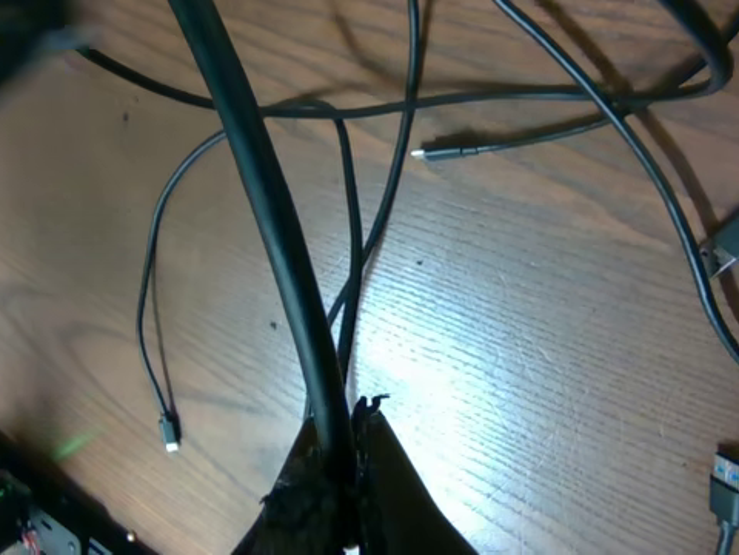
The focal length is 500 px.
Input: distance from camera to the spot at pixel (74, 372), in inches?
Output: 16.1in
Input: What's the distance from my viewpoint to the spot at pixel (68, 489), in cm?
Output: 46.0cm
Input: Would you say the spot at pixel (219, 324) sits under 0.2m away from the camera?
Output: no
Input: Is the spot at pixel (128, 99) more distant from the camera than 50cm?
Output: no
